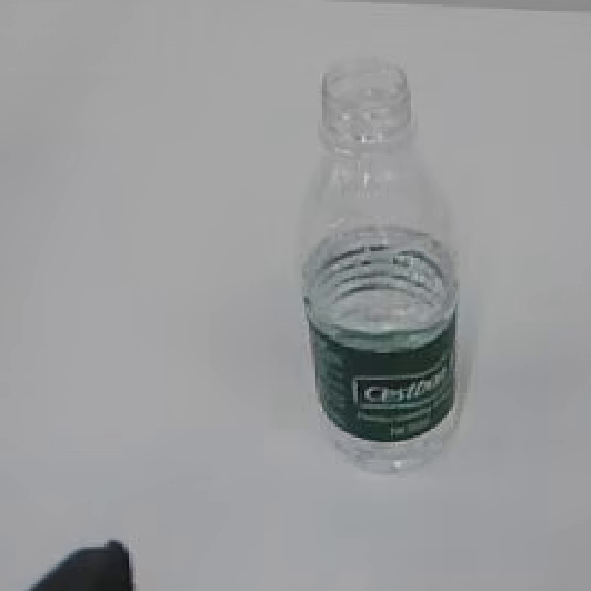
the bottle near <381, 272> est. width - 2 inches
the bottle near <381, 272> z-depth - 15 inches
